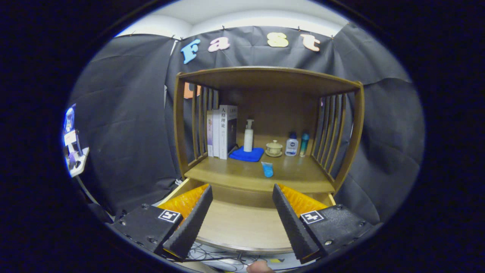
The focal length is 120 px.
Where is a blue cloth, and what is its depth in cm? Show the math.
Pixel: (251, 156)
Edge pixels: (232, 152), (261, 155)
Span in the image = √((261 − 232)² + (155 − 152)²) = 29 px
Actual span ≈ 13.8 cm
Distance from the camera = focal length × actual span ÷ span in the image = 120 × 13.8 ÷ 29 = 57.1 cm
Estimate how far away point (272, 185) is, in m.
0.355
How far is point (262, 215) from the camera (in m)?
0.335
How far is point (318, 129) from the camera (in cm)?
53.7
